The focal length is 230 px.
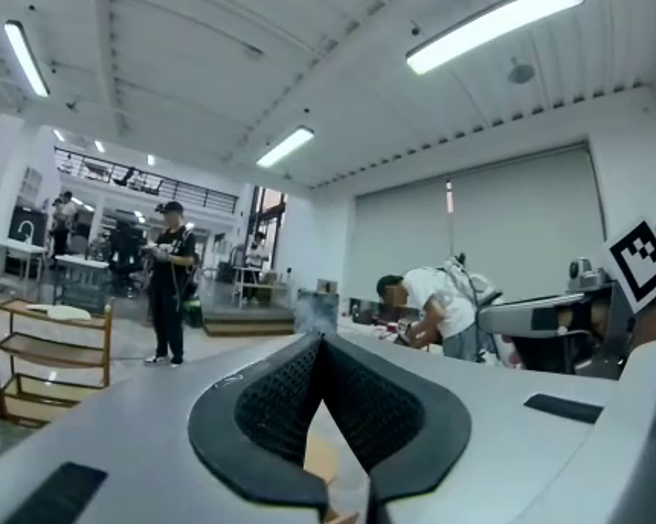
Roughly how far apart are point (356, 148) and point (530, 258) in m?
2.542

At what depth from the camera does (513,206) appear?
2257 millimetres

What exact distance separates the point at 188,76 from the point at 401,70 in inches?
80.70

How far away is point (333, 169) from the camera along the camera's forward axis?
3.623 m

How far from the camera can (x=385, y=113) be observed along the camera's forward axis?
212.1cm

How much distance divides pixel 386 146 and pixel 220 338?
3.482 metres

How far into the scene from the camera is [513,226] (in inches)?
89.20

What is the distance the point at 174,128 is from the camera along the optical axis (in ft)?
8.063

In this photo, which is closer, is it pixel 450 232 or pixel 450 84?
pixel 450 84

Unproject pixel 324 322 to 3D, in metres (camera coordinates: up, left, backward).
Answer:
(-0.957, 0.056, -3.675)

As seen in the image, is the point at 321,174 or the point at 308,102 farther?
the point at 321,174

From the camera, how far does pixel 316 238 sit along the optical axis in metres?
4.463

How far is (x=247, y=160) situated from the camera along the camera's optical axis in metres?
3.407

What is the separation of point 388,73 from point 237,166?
2.956 meters

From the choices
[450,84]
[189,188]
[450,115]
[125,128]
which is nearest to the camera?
[450,84]

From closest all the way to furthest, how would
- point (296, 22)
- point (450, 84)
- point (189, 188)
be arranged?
point (296, 22), point (450, 84), point (189, 188)

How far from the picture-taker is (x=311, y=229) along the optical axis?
15.068ft

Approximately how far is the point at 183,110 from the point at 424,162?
3159 millimetres

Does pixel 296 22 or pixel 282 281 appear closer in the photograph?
pixel 296 22

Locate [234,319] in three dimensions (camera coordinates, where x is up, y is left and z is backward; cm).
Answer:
(-94.5, 147.5, -354.4)

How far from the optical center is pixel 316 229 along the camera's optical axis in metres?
4.485

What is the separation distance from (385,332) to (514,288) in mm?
1693

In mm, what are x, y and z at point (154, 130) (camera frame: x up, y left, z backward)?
(1814, 2506, -2465)
